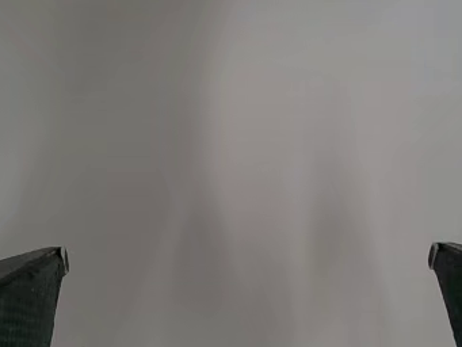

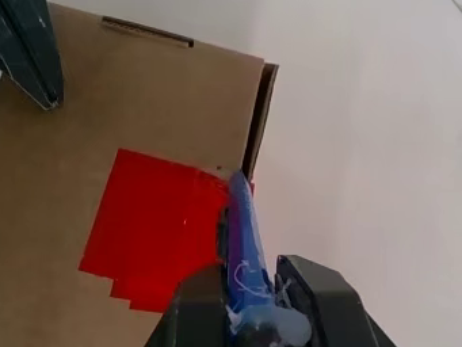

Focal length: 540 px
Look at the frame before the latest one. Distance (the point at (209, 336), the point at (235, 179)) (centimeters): 5
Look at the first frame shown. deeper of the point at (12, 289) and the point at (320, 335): point at (320, 335)
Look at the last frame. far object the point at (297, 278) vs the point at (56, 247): point at (56, 247)
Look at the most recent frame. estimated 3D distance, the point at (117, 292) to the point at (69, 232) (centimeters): 2
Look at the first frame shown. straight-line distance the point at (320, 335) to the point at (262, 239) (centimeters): 3
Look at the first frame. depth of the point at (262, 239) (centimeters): 15
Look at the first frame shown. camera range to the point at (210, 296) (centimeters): 14
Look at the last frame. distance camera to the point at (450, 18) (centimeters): 31
